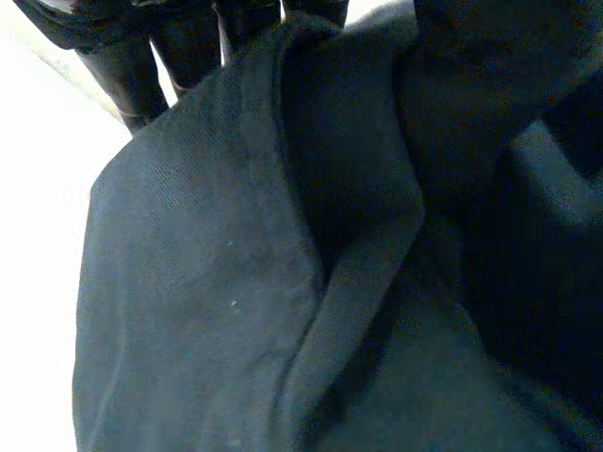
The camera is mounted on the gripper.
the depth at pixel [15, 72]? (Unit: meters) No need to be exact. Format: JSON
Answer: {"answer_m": 0.39}
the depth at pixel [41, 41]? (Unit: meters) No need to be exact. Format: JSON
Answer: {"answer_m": 0.45}
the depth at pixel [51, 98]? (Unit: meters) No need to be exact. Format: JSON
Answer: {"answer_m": 0.40}
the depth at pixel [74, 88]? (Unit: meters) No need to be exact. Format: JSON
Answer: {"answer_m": 0.46}
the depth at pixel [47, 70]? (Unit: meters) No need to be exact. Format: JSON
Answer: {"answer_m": 0.44}
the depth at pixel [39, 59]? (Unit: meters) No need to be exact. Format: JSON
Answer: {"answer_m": 0.44}
